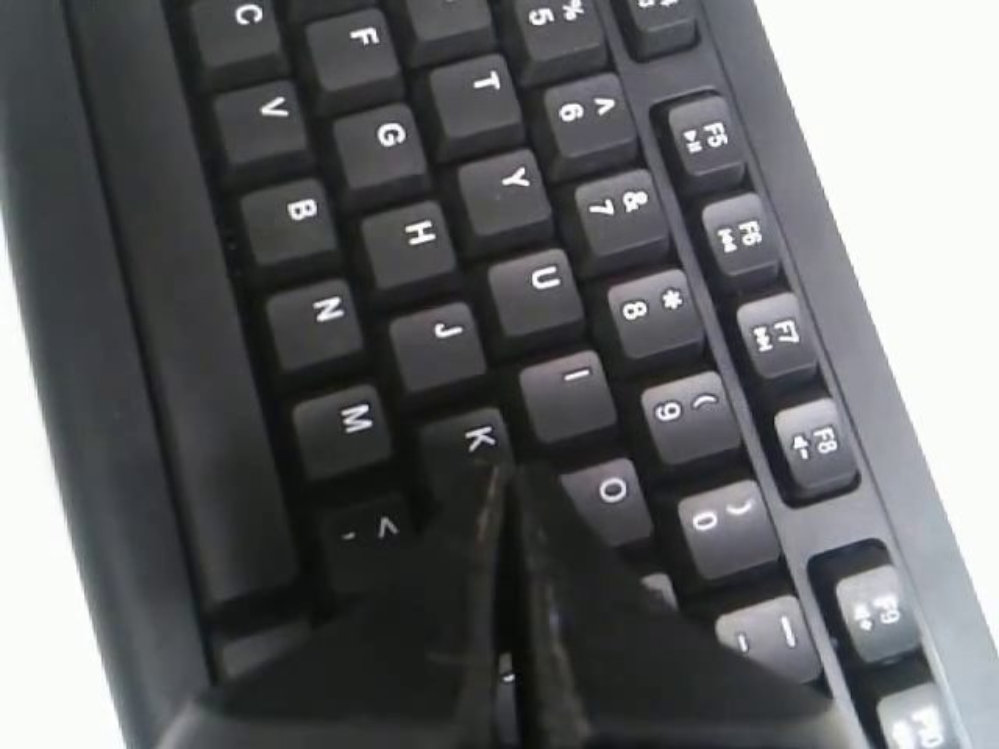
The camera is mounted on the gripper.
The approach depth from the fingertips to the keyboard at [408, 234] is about 0.035 meters.
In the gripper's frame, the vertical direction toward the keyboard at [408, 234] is up.
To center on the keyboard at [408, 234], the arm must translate left.
